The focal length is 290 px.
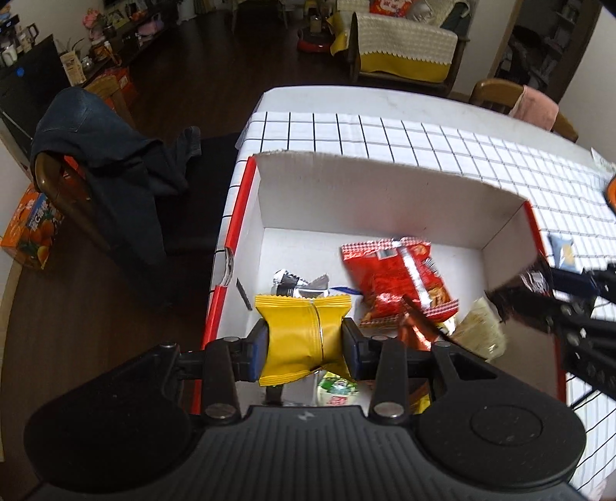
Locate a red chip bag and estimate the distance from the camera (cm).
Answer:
[400, 278], 26.2 cm

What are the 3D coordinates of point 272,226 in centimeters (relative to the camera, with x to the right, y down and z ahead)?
(-3.3, -3.2, 29.8)

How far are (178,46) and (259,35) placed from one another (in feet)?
2.81

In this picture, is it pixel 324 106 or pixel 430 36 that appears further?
pixel 430 36

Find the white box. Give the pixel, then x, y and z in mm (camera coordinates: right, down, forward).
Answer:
(369, 192), at (59, -59, 254)

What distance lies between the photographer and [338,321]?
0.440 ft

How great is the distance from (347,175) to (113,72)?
229.6 cm

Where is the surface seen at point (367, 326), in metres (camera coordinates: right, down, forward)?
(0.058, 0.063, 0.255)

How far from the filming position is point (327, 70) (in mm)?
1804

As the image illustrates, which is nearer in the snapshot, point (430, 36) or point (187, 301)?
point (187, 301)

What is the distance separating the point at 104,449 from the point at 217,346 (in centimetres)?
5.8

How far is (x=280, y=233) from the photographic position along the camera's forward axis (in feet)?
0.98

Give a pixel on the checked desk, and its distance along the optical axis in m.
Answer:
(442, 135), 0.395 m

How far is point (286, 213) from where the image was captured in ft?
0.93

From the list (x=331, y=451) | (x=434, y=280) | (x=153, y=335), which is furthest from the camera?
(x=153, y=335)

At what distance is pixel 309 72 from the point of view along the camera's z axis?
1.78 meters

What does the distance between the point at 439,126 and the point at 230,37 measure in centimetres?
289.3

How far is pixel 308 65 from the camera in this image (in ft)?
6.05

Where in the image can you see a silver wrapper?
(296, 287)

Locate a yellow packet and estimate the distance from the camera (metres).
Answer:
(303, 339), 0.128 metres

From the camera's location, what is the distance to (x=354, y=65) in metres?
1.61

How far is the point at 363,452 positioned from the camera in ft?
0.15
